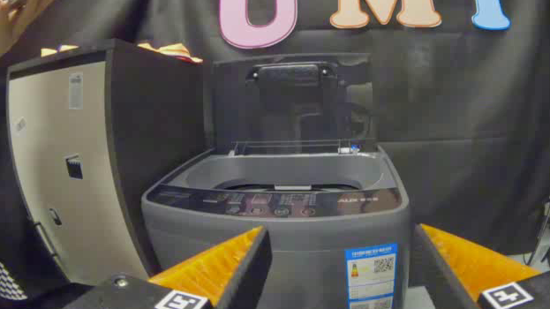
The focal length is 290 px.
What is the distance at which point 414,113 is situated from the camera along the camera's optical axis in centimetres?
73.1

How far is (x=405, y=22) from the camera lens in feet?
2.210

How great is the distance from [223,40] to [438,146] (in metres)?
0.750

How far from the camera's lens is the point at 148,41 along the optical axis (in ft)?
2.950

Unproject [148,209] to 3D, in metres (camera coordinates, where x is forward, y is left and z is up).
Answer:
(0.360, 0.173, -0.089)

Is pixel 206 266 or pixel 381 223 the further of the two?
pixel 381 223

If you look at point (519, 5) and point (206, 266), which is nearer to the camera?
point (206, 266)

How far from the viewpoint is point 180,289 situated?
0.095m

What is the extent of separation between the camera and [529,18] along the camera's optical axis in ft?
1.773

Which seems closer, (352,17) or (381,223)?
(381,223)

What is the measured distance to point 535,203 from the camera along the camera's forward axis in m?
0.694

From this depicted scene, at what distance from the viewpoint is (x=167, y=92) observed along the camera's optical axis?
0.499 metres

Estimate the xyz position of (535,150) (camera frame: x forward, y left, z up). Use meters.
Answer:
(0.655, -0.821, -0.023)

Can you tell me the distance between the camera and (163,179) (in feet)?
1.470

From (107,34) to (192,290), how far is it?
99.9 cm

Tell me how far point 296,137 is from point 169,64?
1.017 ft

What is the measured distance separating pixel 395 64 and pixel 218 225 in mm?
673

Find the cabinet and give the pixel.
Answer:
(72,155)
